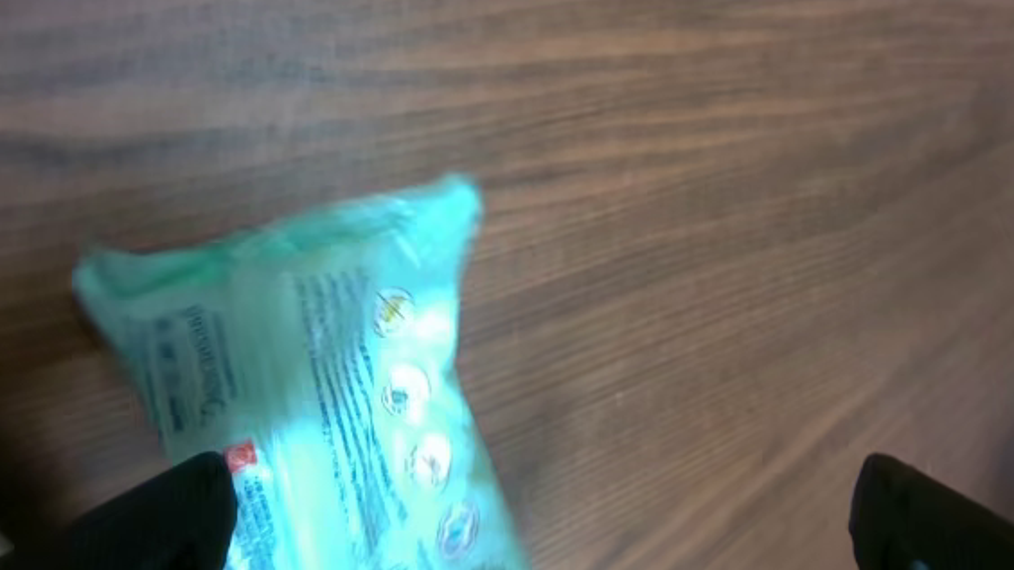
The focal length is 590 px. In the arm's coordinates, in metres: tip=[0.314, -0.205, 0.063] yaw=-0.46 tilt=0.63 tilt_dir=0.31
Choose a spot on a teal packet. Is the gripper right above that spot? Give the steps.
Teal packet: pixel (277, 329)
Spot straight below the gripper: (437, 419)
Offset right in the picture: about -0.035 m
Offset up in the picture: about 0.023 m
Picture right, in the arm's axes = (cos(yaw), sin(yaw)) = (cos(-0.46), sin(-0.46)) = (0.896, -0.444)
Picture up, in the arm's axes = (-sin(yaw), cos(yaw)) = (0.444, 0.896)
Move = offset right * picture right + offset up * picture up = -0.035 * (0.896, -0.444) + 0.023 * (0.444, 0.896) = (-0.021, 0.036) m
Target = tip + move = (0.314, -0.205) + (-0.021, 0.036) = (0.293, -0.169) m
Distance to move = sqrt((-0.021)^2 + 0.036^2) = 0.042 m
Lined up (within 0.02 m)? 0.042 >= 0.02, so no
